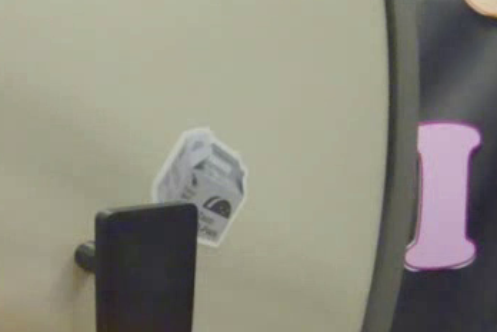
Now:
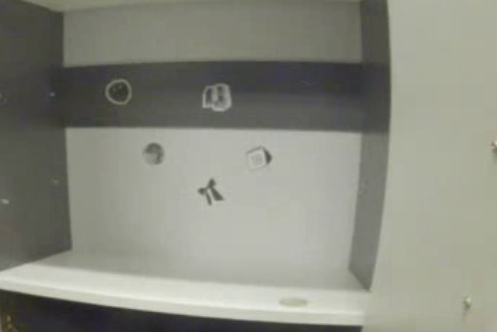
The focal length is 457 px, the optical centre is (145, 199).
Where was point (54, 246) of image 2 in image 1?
out of view
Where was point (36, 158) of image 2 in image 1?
out of view
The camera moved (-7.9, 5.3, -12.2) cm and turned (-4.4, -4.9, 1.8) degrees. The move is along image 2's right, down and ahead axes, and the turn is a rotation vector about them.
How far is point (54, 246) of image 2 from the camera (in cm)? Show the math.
Match in image 1: out of view, so can't triangulate
Depth by eye ≈ 82.4 cm
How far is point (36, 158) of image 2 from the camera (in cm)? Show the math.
Match in image 1: out of view, so can't triangulate
Depth by eye ≈ 74.1 cm
